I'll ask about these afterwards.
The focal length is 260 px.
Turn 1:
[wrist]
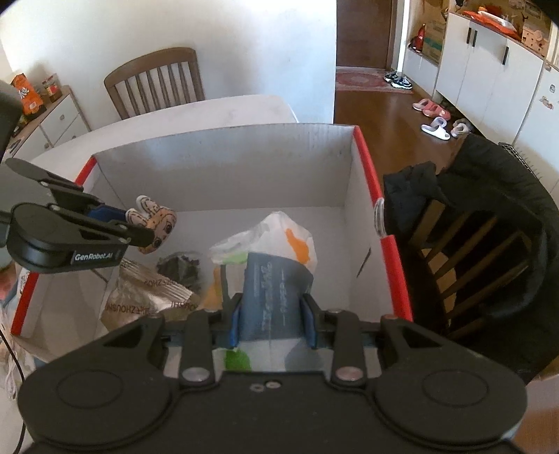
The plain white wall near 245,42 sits 0.878 meters from the camera.
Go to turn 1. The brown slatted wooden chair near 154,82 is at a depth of 0.958 meters.
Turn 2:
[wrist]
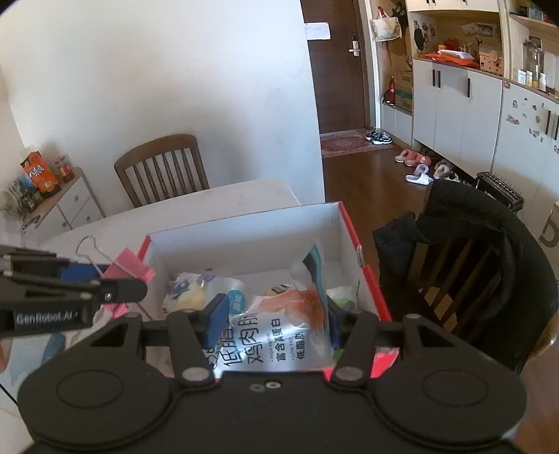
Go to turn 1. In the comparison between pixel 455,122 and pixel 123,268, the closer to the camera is pixel 123,268.
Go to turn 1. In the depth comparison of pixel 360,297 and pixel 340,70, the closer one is pixel 360,297.
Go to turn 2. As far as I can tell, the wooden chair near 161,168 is 1.228 meters from the camera.
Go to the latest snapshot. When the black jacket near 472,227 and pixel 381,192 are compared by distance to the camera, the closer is the black jacket near 472,227.
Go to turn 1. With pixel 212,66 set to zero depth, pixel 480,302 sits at -0.567 meters.
